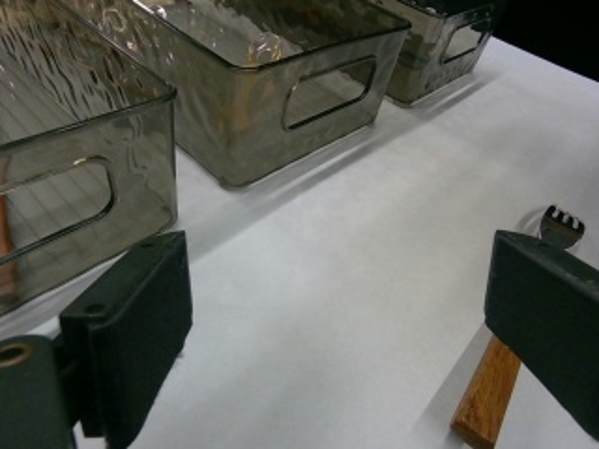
In this image, the depth of the surface at 362,356 is roughly 18.1cm.
The distance from the camera to the surface at 14,309 is 16.7cm.
The surface at 242,268 and the surface at 14,309 sit about 9.6cm from each other.
Out of the surface at 414,414 and the surface at 242,268, the one further from the camera is the surface at 242,268.
